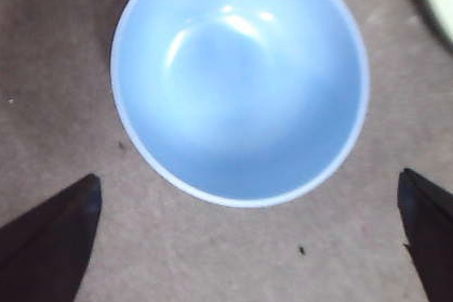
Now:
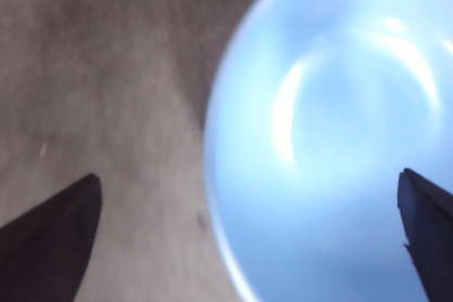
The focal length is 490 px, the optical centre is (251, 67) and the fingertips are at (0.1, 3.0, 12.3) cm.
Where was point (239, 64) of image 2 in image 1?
[132, 37]
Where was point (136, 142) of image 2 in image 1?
[75, 94]
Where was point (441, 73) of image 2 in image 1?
[270, 37]
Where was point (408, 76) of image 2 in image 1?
[249, 40]
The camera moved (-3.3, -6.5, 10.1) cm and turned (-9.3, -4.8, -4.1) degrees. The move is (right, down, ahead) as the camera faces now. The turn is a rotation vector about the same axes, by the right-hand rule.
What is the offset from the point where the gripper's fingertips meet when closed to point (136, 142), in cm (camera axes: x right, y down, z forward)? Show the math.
In image 1: (75, 94)
Lens distortion: small
With the camera's turn undone = (75, 94) rotated by (9.3, 4.8, 4.1) degrees = (121, 4)
Shift in y = 4 - 142 = -138 px
Pixels from centre = 4 - 67 = -63 px
Depth = (focal length · move down - pixels from centre · move ahead) / shift = (490 · (-6.5) - (-63) · 10.1) / (-138) = (-3185 - (-636.3)) / (-138) = -2548.7 / (-138) = 18.5 cm
Right of the camera = (x - centre x) · depth / focal length = (136 - 251) · 18.5 / 490 = -4.3 cm
Down from the camera = (y - centre y) · depth / focal length = (142 - 67) · 18.5 / 490 = 2.8 cm
From the fingertips = (right, down, depth) - fingertips = (-4.3, 2.8, 18.5) - (0.1, 3.0, 12.3) = (-4.4, -0.2, 6.2) cm
Between the fingers? no
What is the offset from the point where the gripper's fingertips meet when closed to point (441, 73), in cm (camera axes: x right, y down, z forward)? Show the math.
In image 1: (270, 37)
Lens distortion: small
With the camera's turn undone = (270, 37) rotated by (9.3, 4.8, 4.1) degrees = (317, -42)
Shift in x = 317 - 441 = -124 px
Pixels from centre = 317 - 251 = 66 px
Depth = (focal length · move right - pixels from centre · move ahead) / shift = (490 · (-3.3) - 66 · 10.1) / (-124) = (-1617 - 666.6) / (-124) = -2283.6 / (-124) = 18.4 cm
Right of the camera = (x - centre x) · depth / focal length = (441 - 251) · 18.4 / 490 = 7.1 cm
Down from the camera = (y - centre y) · depth / focal length = (73 - 67) · 18.4 / 490 = 0.2 cm
From the fingertips = (right, down, depth) - fingertips = (7.1, 0.2, 18.4) - (0.1, 3.0, 12.3) = (7.0, -2.8, 6.1) cm
Between the fingers? no
